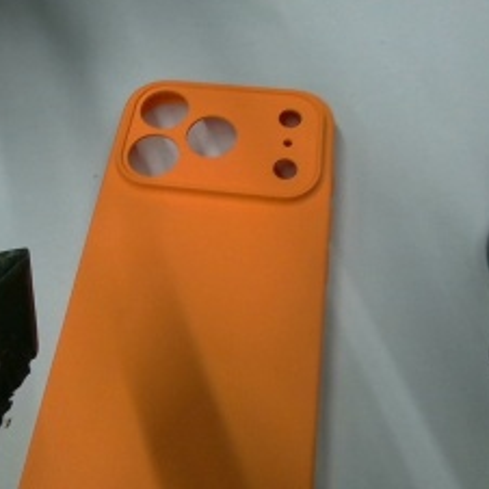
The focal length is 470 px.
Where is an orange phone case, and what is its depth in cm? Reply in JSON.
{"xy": [180, 405], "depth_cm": 12.6}
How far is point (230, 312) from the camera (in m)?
0.135
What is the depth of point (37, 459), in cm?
12.3
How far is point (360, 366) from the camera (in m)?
0.139
